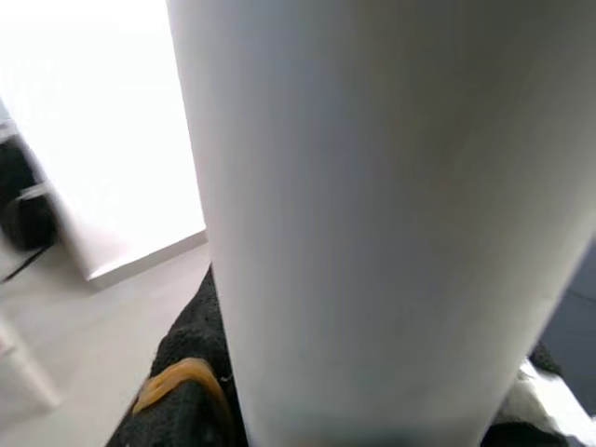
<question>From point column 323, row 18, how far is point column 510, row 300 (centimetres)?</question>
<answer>About 5.2 cm apart.</answer>
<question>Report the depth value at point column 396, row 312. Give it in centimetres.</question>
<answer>6.1 cm, roughly.</answer>
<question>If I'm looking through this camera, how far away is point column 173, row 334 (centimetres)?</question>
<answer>Looks like 7.0 cm.</answer>
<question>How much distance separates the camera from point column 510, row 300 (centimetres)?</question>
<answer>Depth: 6.2 cm.</answer>
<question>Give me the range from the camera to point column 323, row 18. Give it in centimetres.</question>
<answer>I'd say 3.9 cm.</answer>
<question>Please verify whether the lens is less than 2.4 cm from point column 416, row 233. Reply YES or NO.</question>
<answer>NO.</answer>
